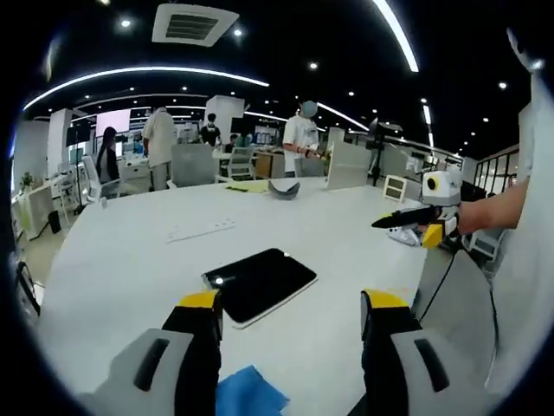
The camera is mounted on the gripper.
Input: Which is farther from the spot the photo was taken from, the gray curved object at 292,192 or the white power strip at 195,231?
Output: the gray curved object
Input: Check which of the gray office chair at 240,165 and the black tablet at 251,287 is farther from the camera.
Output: the gray office chair
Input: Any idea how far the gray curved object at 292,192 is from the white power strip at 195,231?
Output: roughly 559 mm
